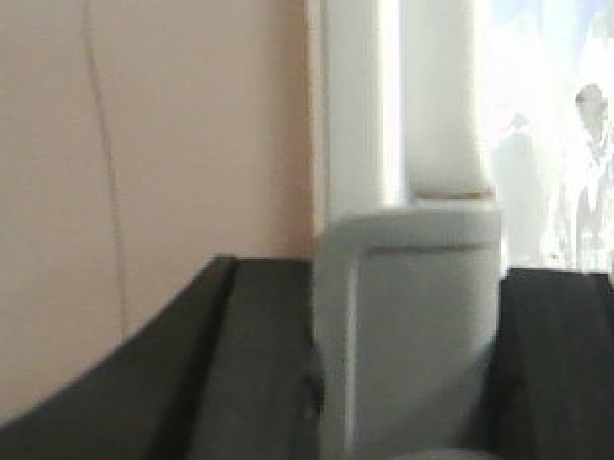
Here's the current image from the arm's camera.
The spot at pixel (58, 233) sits 4.7 in from the camera.
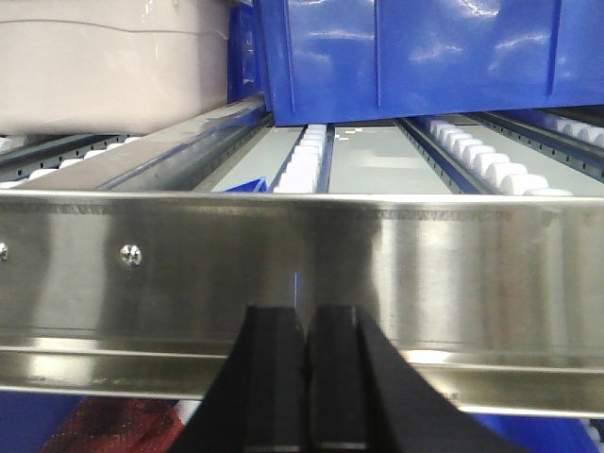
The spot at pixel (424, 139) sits 22.2 in from the camera.
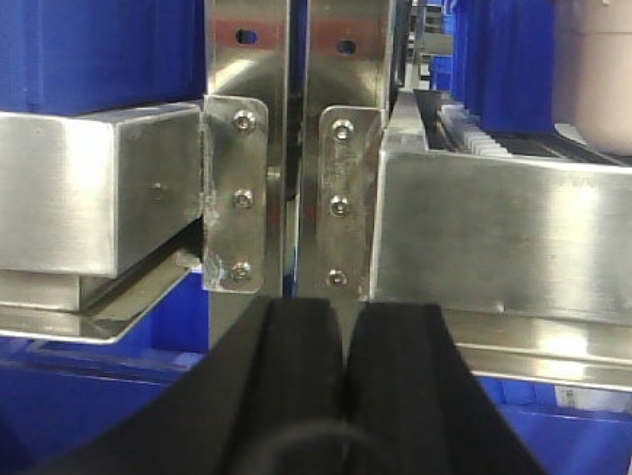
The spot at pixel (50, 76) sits 18.5 in from the camera.
